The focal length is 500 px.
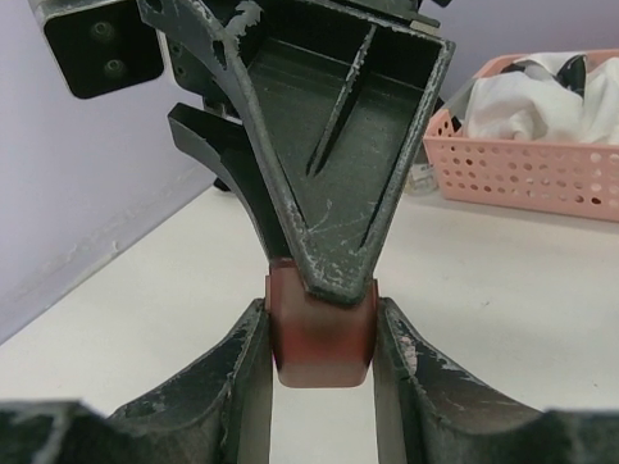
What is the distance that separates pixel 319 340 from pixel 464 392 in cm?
5.0

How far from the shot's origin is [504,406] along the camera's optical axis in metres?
0.071

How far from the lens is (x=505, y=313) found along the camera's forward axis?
0.399 meters

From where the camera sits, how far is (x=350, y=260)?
12.2 centimetres

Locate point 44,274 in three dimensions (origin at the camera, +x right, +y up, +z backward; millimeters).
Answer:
(-352, -57, -676)

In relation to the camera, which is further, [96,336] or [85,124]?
[85,124]

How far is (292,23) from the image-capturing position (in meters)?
0.151

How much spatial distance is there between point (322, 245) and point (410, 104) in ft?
0.178

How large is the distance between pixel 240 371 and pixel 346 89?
85mm

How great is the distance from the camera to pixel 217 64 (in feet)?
0.494

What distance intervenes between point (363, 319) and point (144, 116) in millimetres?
691

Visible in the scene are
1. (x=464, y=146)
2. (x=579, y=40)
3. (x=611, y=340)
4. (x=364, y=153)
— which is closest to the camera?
(x=364, y=153)

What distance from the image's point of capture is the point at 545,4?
0.599m

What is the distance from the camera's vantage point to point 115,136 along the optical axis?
714mm

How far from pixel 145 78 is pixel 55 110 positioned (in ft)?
1.644

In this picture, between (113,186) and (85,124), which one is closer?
(85,124)

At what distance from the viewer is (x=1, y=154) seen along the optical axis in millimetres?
615

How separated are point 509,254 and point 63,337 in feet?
1.618

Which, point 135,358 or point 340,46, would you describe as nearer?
point 340,46

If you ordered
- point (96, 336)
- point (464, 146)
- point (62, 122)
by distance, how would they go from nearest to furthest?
point (464, 146), point (96, 336), point (62, 122)

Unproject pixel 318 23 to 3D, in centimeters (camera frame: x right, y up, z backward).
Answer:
(0.3, 6.1, -14.8)

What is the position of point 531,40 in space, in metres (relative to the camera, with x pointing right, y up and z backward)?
(0.287, 0.248, -0.635)

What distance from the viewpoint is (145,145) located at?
74.7 cm
